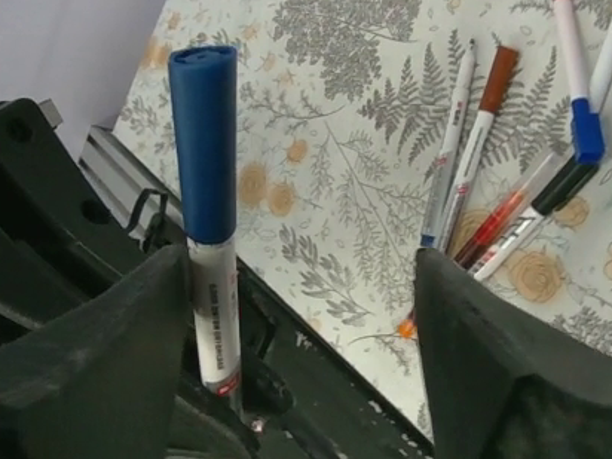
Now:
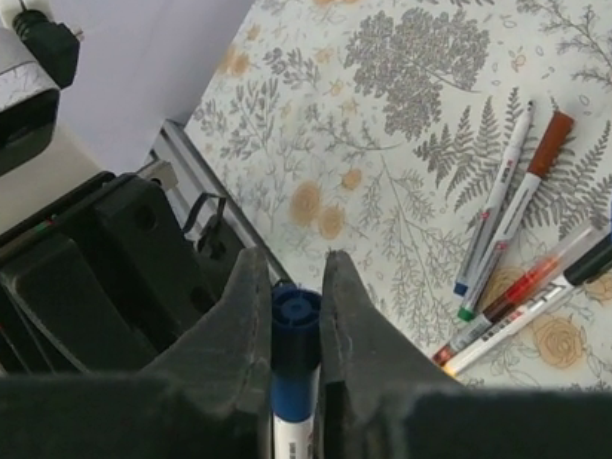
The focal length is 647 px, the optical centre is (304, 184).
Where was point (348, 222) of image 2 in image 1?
[299, 195]
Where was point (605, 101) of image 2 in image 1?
[547, 28]
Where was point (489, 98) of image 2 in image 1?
[429, 45]
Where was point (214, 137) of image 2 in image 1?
[146, 134]
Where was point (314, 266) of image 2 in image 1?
[268, 246]
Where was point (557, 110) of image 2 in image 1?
[500, 45]
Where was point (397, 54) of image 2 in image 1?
[327, 17]
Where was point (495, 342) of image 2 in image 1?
hidden
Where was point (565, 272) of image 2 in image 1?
[532, 203]
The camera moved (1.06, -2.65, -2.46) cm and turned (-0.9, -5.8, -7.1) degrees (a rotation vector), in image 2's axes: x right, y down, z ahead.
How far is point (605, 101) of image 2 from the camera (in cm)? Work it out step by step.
Match in image 1: (547, 28)
Lens distortion: small
With the camera's turn undone = (547, 28) rotated by (0.9, 5.8, 7.1) degrees = (645, 47)
Disparity in y = 47 - 101 = -54 px
Pixels from centre = 47 - 184 = -137 px
Depth = (focal length × move down - pixels from centre × move ahead) / disparity = (647 × (-2.65) - (-137) × (-2.46)) / (-54) = (-1714.55 - 337.02) / (-54) = -2051.57 / (-54) = 38.0 cm
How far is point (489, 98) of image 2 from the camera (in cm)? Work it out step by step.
Match in image 1: (429, 45)
Lens distortion: small
With the camera's turn undone = (429, 45) rotated by (0.9, 5.8, 7.1) degrees = (516, 52)
Disparity in y = 52 - 98 = -46 px
Pixels from centre = 52 - 184 = -132 px
Depth = (focal length × move down - pixels from centre × move ahead) / disparity = (647 × (-2.65) - (-132) × (-2.46)) / (-46) = (-1714.55 - 324.72) / (-46) = -2039.27 / (-46) = 44.3 cm
